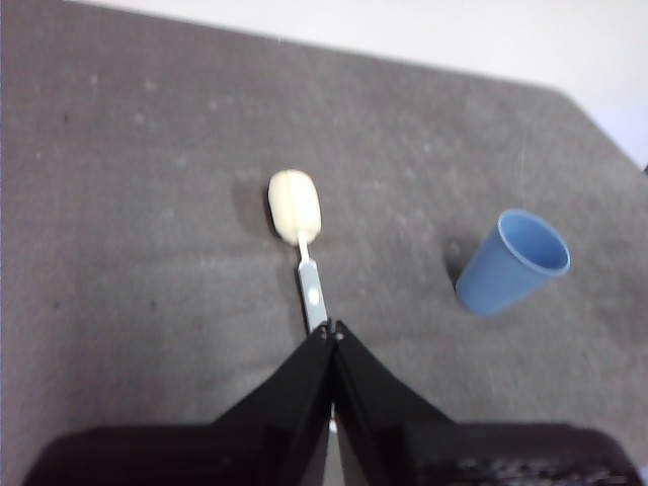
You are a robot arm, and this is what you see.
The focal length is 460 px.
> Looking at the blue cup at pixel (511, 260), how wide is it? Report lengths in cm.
Probably around 6.9cm.
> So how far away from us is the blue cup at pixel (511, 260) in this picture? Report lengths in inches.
About 17.8in from the camera.
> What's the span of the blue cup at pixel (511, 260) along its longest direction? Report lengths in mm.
around 122mm
